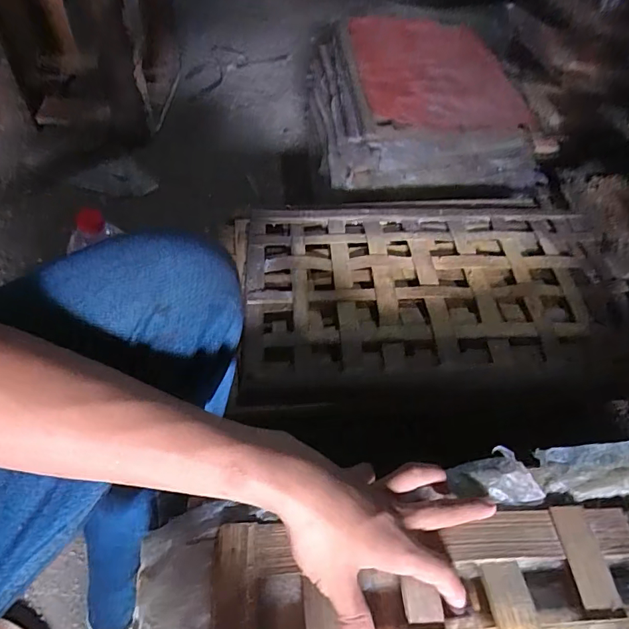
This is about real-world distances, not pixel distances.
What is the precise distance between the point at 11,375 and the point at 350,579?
228 mm

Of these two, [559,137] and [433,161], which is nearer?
[433,161]

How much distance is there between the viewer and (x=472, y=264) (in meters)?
0.69

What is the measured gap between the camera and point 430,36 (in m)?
0.94

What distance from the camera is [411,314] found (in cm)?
63.8

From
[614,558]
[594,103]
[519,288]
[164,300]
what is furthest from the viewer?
[594,103]

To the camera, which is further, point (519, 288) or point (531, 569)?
point (519, 288)

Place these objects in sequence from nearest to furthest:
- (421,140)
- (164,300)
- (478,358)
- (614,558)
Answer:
(164,300) → (614,558) → (478,358) → (421,140)

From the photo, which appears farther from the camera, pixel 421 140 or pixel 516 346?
pixel 421 140

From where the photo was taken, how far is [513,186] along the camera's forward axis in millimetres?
891

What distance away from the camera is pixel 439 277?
2.223 feet

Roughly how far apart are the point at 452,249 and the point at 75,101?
1.09 meters

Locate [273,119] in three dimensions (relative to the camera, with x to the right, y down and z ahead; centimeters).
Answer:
(-12.4, -58.6, 139.9)

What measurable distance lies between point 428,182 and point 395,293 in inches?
12.84

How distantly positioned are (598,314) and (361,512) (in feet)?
1.69

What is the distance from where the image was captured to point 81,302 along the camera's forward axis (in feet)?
1.00

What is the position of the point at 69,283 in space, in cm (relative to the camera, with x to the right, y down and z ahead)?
(-16.2, -2.0, 30.8)

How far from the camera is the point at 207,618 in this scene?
12.66 inches

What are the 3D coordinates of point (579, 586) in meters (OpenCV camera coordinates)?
(0.186, 0.191, 0.328)

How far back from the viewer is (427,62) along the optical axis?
35.86 inches

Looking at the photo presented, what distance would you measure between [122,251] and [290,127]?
113.5 cm

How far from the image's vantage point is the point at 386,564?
0.974 ft

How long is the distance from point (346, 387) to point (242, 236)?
303 mm
